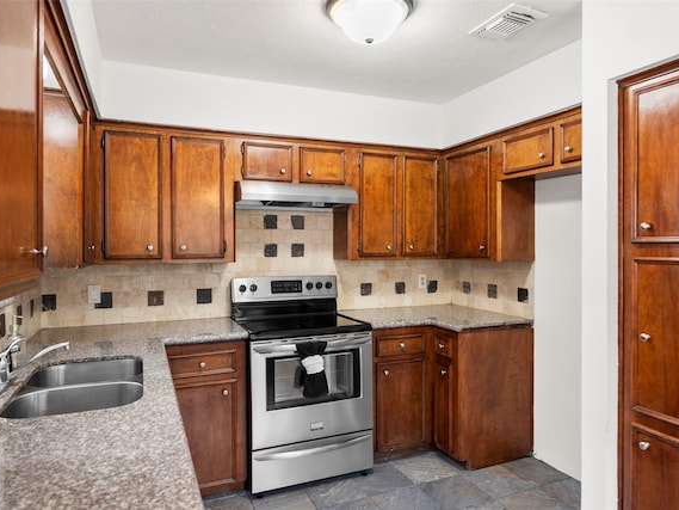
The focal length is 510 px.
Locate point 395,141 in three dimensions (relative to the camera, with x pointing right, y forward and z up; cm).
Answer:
(40, 359, 80)

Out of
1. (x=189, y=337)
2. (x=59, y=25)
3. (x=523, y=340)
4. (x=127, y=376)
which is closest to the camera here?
(x=59, y=25)

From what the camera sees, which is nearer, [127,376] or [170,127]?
[127,376]

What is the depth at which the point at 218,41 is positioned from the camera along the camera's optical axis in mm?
2626

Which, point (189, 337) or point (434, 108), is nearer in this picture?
point (189, 337)

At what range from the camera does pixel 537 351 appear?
328 centimetres

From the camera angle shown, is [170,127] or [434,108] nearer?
[170,127]

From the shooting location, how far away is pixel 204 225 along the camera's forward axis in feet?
10.1

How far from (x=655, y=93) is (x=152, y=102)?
256 cm

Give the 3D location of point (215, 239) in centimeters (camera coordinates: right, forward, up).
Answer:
(-76, 310, 9)

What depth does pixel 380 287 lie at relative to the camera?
385 cm

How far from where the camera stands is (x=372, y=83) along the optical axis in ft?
10.7

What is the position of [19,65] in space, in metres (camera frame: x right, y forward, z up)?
(-0.69, 1.10, 0.41)

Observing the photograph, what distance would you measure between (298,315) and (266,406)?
30.5 inches

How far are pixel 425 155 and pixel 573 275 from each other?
1.32 metres

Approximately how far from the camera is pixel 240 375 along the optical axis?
9.31 ft

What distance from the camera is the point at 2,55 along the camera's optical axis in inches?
38.2

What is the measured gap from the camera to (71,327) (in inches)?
120

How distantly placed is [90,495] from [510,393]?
275 centimetres

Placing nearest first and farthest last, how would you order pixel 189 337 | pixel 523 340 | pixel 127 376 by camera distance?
pixel 127 376, pixel 189 337, pixel 523 340

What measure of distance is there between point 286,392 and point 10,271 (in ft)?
6.86

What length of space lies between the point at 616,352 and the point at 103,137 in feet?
9.21

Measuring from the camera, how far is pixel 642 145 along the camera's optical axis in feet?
6.41
